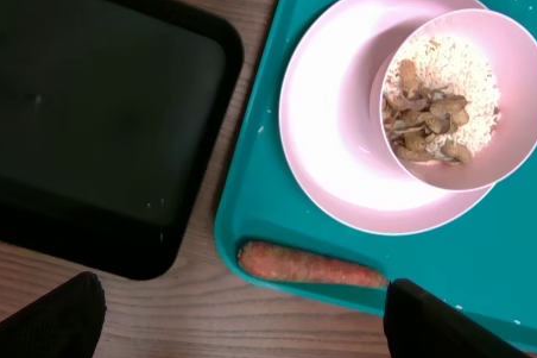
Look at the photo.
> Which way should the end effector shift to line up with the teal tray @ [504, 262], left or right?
Right.
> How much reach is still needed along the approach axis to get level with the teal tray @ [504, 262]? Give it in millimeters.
Approx. 186 mm.
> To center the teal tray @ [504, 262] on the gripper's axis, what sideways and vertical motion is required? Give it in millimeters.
222 mm to the right and 153 mm down.
